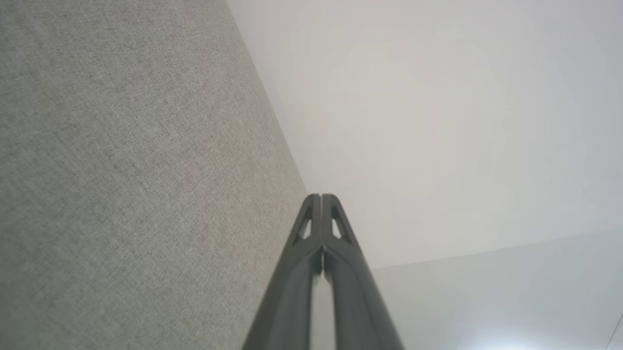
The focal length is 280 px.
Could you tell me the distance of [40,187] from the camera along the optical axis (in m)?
0.13

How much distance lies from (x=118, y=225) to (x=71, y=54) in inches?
3.79

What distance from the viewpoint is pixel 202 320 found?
195 millimetres

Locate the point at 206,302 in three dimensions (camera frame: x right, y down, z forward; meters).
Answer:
(-0.074, 0.089, 0.201)

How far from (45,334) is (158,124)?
0.13 m

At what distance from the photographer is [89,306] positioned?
5.41 inches

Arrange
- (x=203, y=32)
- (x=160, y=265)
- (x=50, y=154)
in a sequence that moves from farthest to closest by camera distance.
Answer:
1. (x=203, y=32)
2. (x=160, y=265)
3. (x=50, y=154)

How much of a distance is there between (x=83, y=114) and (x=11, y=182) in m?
0.05

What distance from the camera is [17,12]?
0.12 m

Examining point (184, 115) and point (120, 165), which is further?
point (184, 115)

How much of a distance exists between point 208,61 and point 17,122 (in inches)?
6.87

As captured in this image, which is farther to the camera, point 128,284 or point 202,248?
point 202,248

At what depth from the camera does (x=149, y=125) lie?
7.32 inches

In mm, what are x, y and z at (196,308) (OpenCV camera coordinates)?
(-77, 89, 193)

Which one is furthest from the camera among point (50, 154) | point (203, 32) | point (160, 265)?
point (203, 32)

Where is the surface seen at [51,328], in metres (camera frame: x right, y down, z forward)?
(-0.113, 0.067, 0.123)

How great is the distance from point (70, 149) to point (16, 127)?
2.3 cm

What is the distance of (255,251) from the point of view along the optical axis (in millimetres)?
262

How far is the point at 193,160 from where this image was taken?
21.7 centimetres

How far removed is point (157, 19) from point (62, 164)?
14.2cm

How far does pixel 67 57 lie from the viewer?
0.14 meters

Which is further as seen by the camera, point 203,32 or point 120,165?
point 203,32

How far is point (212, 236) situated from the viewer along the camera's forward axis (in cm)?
21.9
